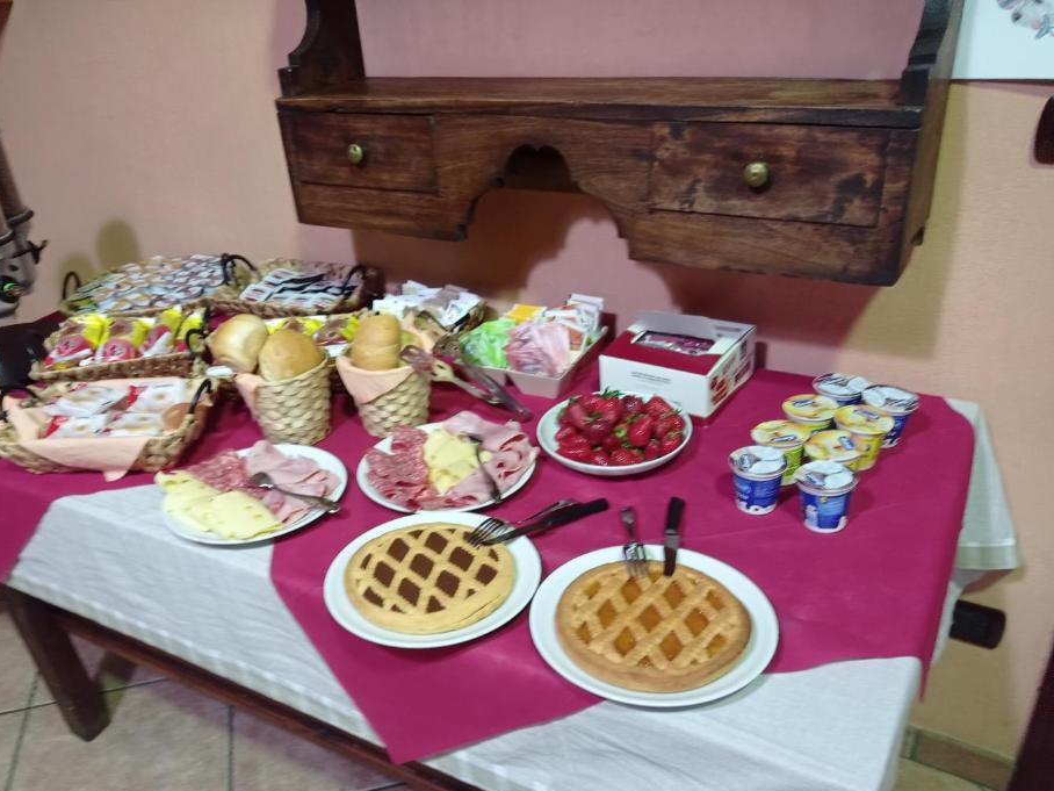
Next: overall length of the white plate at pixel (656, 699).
It comes to about 30 centimeters.
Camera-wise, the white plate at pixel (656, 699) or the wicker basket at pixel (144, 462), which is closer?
The white plate is closer to the camera.
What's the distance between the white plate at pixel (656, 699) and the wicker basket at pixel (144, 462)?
~91 centimeters
